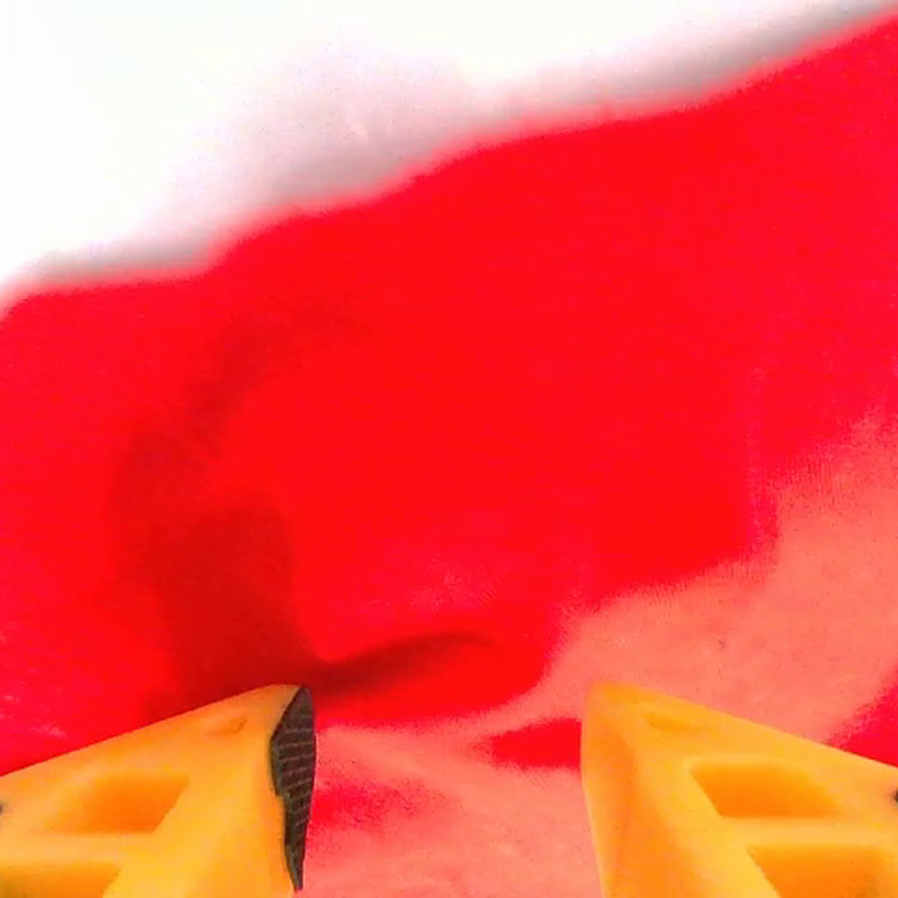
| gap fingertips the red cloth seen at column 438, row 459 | 4 cm. |
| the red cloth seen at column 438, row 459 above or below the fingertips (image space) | Above. |
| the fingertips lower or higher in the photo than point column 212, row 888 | Higher. |
